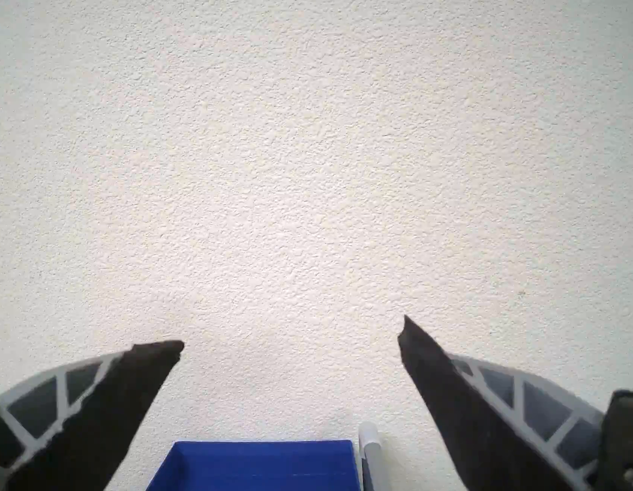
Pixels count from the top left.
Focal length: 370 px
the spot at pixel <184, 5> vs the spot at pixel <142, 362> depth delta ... 18.8 cm
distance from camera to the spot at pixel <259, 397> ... 32.8 cm
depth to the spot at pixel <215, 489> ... 30.5 cm
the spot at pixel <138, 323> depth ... 32.1 cm
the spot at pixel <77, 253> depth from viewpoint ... 31.2 cm
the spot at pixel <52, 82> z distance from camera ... 28.8 cm
